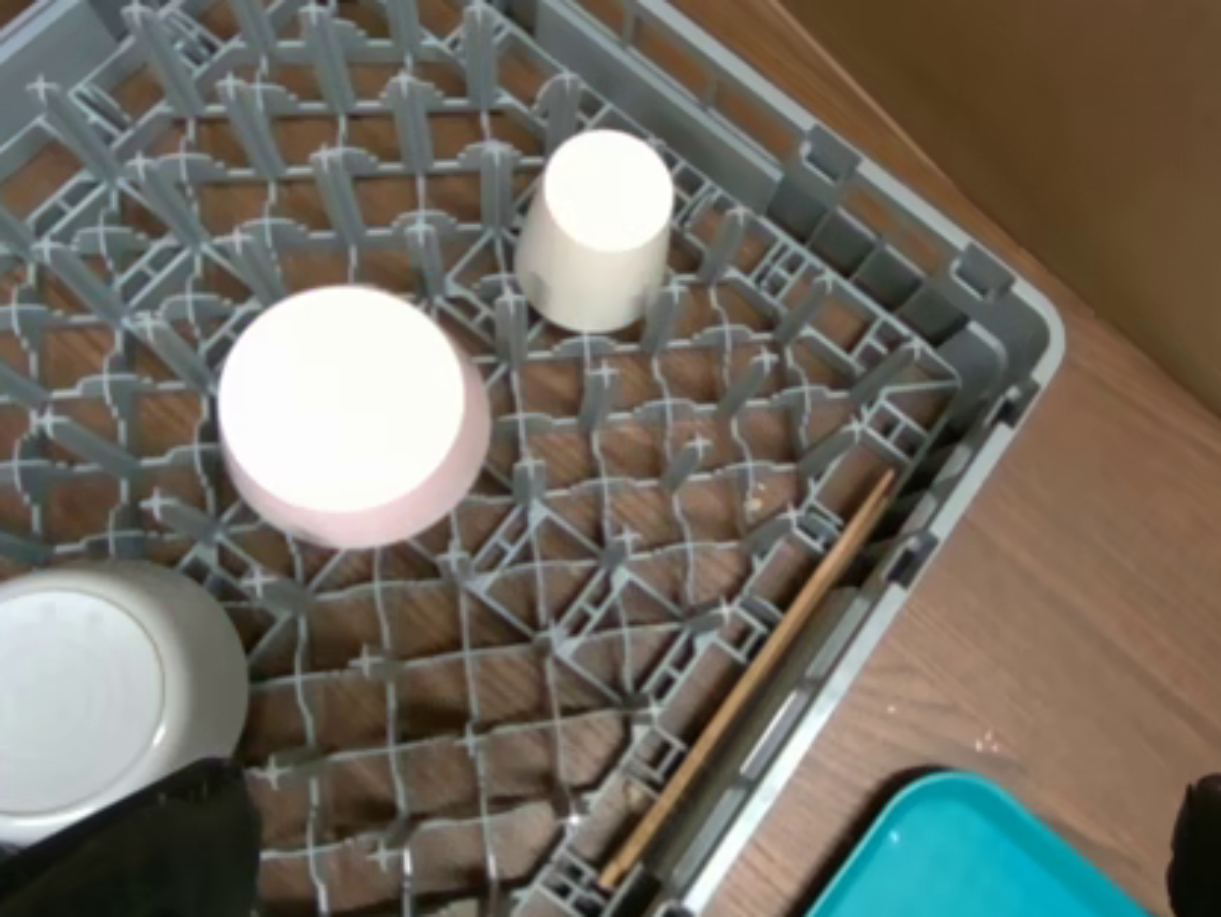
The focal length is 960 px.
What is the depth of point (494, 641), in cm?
46.9
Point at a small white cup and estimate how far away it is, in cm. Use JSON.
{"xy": [78, 688], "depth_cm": 35.2}
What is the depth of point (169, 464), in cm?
45.8
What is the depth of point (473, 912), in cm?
43.9
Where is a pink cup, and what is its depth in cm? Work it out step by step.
Position in the image: (352, 393)
Endpoints: (252, 325), (442, 514)
Apparent size = sqrt((442 - 252)^2 + (514 - 325)^2) = 268 px
True size ≈ 11.1 cm
Distance from the camera = focal length * true size / apparent size = 960 * 11.1 / 268 = 39.8 cm
